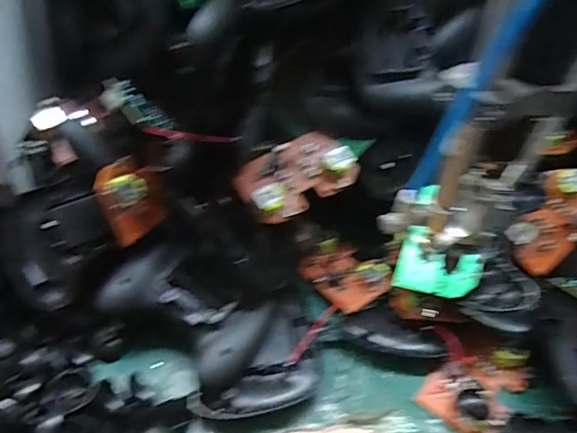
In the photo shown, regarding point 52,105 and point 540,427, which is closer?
point 540,427

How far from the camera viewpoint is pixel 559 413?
33.6 cm

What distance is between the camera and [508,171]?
0.860ft

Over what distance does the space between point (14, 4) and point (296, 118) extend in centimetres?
23.1

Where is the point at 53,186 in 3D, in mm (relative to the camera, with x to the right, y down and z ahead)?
(-186, -24, 389)

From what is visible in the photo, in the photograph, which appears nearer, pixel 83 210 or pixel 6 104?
pixel 6 104

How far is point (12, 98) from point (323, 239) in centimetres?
27.3

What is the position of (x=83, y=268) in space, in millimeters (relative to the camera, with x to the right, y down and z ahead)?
(-154, 39, 369)

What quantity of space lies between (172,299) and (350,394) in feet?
0.482

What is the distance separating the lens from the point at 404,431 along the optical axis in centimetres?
34.0

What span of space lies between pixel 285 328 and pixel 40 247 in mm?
197

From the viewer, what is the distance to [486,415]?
0.340 meters

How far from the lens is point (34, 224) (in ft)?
1.241

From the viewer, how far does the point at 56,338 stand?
0.371 m

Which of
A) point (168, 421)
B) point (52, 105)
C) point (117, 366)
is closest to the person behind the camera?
point (168, 421)

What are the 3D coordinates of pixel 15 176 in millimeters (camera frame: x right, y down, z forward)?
(-208, -31, 374)

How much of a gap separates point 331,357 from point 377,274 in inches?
3.09

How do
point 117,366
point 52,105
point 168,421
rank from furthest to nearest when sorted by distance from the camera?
point 52,105
point 117,366
point 168,421

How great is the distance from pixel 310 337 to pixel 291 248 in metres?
0.086

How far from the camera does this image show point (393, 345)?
383 millimetres

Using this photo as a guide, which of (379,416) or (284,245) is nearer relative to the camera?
(379,416)

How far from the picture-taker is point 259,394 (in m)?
0.345

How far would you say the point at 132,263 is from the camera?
37.5 cm
